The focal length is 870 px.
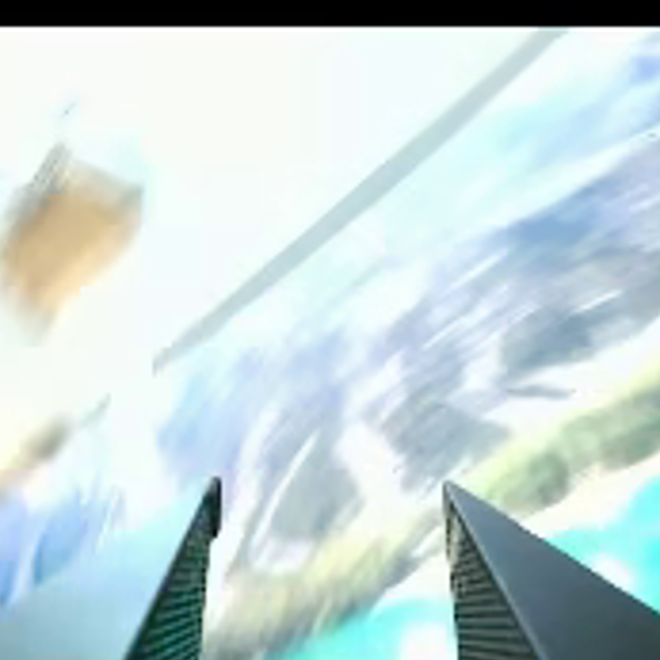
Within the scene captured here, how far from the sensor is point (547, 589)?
0.415ft

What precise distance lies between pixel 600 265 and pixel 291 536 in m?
0.38

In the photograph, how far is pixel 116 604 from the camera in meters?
0.12

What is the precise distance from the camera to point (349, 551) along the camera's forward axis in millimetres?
798

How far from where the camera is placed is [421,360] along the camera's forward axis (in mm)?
869

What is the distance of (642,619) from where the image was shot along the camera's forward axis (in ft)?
0.38

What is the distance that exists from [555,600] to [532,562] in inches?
0.48

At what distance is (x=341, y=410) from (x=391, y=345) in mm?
84

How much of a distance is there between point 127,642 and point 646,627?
0.07 meters

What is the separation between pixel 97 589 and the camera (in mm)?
119

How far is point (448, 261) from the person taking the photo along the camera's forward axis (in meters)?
0.92

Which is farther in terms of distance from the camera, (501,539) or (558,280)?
(558,280)

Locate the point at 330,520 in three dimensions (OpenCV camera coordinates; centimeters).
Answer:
(0.0, 18.2, 82.7)

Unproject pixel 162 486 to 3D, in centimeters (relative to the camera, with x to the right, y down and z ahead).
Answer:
(-19.3, 18.0, 98.8)

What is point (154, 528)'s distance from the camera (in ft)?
0.47

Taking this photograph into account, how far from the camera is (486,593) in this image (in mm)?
152

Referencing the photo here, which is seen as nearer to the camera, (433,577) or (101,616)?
(101,616)

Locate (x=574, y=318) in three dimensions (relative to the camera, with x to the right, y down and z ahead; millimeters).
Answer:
(215, -9, 795)

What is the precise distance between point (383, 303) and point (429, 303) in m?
0.06

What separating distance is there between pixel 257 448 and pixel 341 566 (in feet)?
0.62

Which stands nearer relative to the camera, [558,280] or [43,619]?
[43,619]
